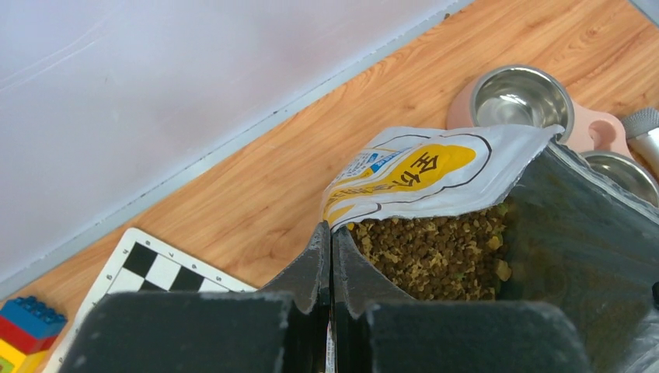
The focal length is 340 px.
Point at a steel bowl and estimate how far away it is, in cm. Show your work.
Location: (520, 96)
Endpoints: (473, 90), (574, 109)
Size in pixels = sqrt((574 - 473)**2 + (109 - 90)**2) = 103 px
True size ~ 13.4 cm
Distance from the camera = focal length * true size / size in pixels = 340 * 13.4 / 103 = 44.2 cm
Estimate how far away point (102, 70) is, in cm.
28.7
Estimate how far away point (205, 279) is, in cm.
44.3
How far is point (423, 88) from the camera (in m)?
0.50
